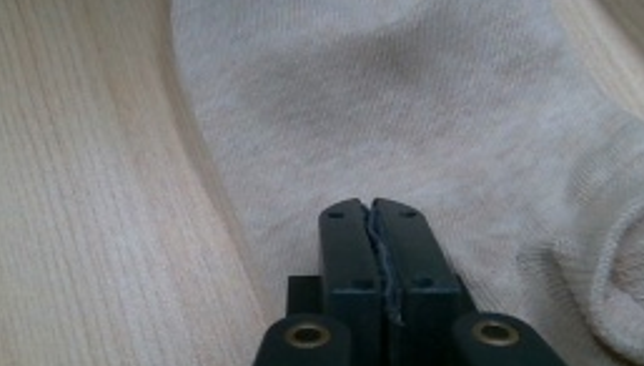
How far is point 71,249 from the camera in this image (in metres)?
0.121

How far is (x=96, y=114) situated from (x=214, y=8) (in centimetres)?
4.0

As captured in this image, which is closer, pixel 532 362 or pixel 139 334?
pixel 532 362

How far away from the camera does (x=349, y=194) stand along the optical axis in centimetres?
12.1

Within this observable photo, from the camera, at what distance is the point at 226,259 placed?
0.118m

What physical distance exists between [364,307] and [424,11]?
0.313 ft

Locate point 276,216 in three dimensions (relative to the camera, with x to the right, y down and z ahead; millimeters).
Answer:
(-10, 8, 121)

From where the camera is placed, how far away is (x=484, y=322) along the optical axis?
6.4 centimetres

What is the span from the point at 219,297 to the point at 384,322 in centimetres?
5.6

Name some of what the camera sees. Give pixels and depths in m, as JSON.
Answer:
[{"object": "sock", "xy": [392, 71], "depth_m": 0.133}]

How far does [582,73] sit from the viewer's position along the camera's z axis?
129mm

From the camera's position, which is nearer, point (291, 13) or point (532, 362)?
point (532, 362)

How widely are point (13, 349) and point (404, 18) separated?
118mm

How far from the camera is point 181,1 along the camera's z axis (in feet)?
0.475

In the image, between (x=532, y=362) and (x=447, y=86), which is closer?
(x=532, y=362)

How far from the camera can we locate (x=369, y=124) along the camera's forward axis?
0.419ft

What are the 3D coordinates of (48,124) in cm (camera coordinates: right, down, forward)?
(-6.7, -1.4, 13.3)

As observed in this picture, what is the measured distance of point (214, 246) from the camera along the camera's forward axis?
0.390ft
